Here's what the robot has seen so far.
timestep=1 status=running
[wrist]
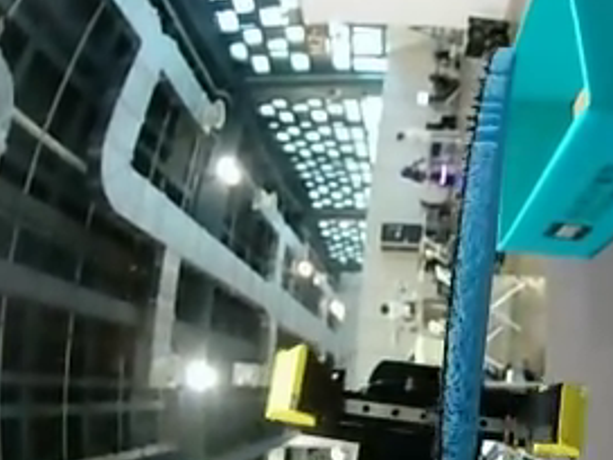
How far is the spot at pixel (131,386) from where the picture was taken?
6.08 m.
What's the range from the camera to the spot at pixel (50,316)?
4.83 m.
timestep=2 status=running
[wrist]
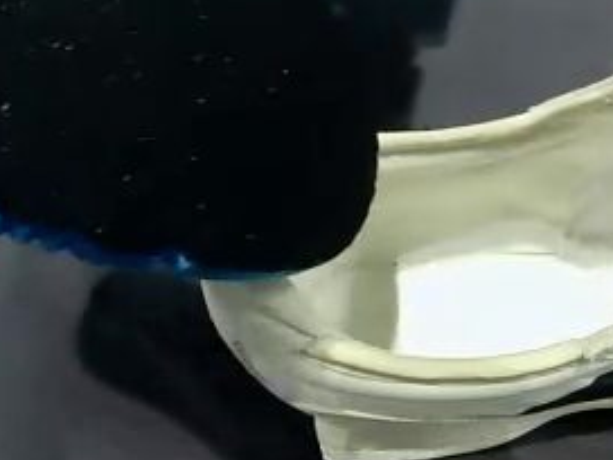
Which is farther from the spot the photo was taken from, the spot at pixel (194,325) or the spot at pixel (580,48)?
The spot at pixel (580,48).
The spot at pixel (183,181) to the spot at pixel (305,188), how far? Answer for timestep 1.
2.31 m.
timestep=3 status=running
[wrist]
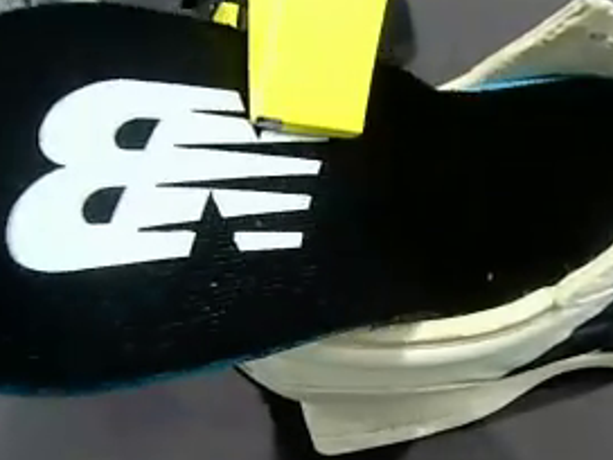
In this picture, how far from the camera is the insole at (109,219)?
0.06 m.
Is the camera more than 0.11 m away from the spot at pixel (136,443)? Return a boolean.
True
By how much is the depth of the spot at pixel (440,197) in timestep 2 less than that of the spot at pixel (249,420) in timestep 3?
0.04 m.
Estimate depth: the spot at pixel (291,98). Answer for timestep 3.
0.07 m.
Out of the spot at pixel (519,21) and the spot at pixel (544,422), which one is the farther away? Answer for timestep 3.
The spot at pixel (519,21).
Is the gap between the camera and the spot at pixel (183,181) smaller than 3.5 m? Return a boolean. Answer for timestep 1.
False
